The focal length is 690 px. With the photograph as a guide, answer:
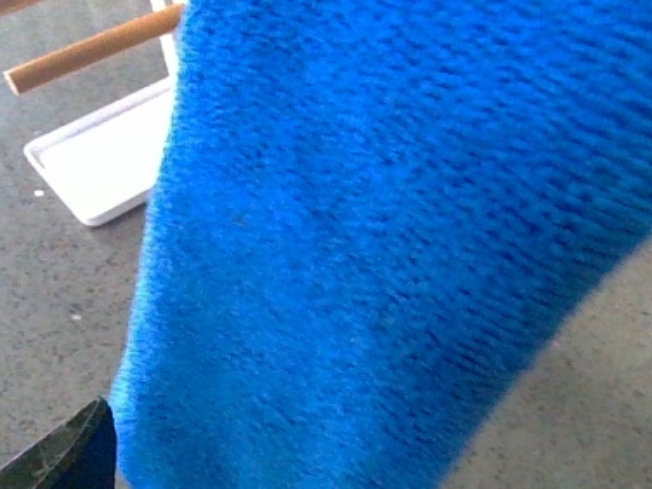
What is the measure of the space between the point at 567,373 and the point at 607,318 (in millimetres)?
49

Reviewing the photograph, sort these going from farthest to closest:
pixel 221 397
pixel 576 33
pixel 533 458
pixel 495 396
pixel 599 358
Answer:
pixel 599 358, pixel 533 458, pixel 221 397, pixel 495 396, pixel 576 33

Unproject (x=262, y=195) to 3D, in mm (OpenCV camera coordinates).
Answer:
(-10, -8, 107)

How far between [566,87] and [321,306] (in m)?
0.049

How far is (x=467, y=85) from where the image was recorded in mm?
80

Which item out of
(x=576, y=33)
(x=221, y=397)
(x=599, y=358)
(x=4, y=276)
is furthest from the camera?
(x=4, y=276)

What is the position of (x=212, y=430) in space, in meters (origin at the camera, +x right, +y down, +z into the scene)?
(-0.022, 0.037, 0.135)

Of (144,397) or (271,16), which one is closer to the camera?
(271,16)

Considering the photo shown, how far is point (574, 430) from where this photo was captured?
35.1cm

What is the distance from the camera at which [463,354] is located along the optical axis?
0.091 m

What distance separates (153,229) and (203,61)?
3.5cm

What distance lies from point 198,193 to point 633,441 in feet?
1.019

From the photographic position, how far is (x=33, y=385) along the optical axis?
0.389 m

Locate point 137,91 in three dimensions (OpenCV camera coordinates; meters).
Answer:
(-0.160, -0.130, 0.593)

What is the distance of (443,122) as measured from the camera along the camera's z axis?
83mm

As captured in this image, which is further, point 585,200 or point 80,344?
point 80,344

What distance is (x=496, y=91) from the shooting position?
78 mm

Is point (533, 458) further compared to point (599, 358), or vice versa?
point (599, 358)

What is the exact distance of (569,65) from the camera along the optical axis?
7.3cm

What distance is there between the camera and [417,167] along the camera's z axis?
8.7cm

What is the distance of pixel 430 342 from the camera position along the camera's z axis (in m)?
0.093

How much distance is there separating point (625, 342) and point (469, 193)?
0.346 metres

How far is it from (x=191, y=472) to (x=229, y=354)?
0.036 m
